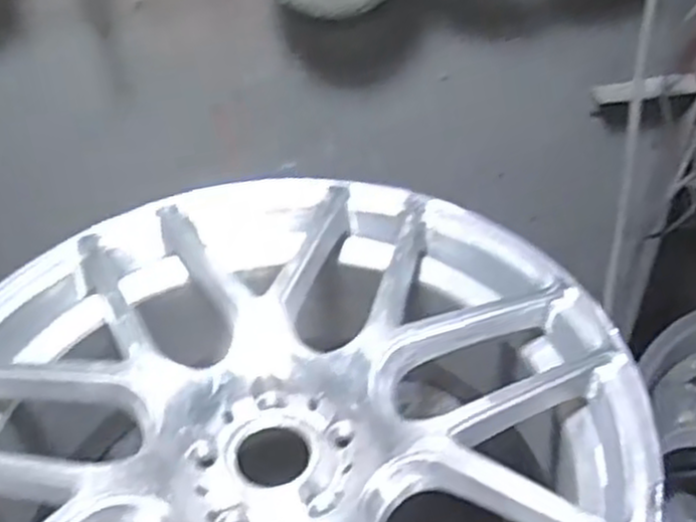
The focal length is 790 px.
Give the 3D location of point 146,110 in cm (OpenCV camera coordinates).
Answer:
(-19.7, -14.6, 80.4)

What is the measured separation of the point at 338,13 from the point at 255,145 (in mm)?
197

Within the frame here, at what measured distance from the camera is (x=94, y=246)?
0.665m

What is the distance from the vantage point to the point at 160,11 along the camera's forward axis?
2.383 ft

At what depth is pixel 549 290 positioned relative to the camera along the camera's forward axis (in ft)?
1.943

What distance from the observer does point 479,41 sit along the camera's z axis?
0.786 m

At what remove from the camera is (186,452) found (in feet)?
1.864

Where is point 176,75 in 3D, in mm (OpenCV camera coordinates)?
(-162, -175, 781)

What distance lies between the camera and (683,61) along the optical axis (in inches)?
32.17

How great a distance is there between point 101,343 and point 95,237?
0.091m

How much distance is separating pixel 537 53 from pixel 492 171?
0.139 m

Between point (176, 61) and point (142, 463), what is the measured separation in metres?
0.398

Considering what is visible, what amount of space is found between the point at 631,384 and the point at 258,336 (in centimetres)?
28.1

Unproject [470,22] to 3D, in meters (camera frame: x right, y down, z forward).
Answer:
(0.118, -0.226, 0.766)

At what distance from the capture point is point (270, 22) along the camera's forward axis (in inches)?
29.14

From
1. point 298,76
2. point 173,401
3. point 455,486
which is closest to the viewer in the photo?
point 455,486

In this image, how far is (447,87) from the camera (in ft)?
2.695

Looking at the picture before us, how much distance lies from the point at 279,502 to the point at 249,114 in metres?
0.425

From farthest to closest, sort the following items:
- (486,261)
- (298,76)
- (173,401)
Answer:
1. (298,76)
2. (486,261)
3. (173,401)

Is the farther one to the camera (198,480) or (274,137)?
(274,137)

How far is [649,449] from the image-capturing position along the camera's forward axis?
49.6 cm

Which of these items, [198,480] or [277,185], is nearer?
[198,480]

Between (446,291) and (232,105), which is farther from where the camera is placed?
(232,105)
